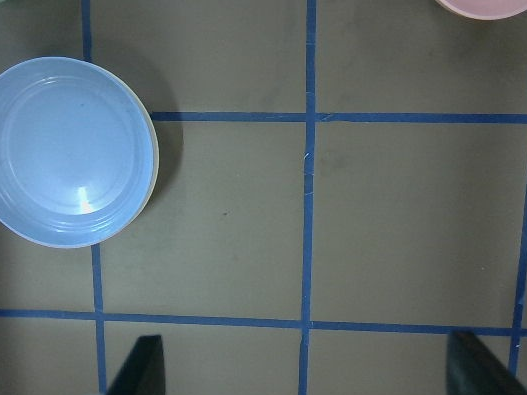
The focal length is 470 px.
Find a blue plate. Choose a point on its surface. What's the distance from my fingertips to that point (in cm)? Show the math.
Where the fingertips would meet: at (302, 343), depth: about 16.0 cm
Blue plate: at (62, 148), depth: about 52.5 cm
Forward = object depth - fingertip depth = 52.5 - 16.0 = 36.5 cm
Right of the fingertips: about -24.4 cm
Down from the fingertips: about -8.9 cm
Total distance = sqrt(forward^2 + right^2 + down^2) = sqrt(36.5^2 + (-24.4)^2 + (-8.9)^2) = 44.8 cm
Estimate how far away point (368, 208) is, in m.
0.52
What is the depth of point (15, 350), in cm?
57.4
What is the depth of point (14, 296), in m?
0.56
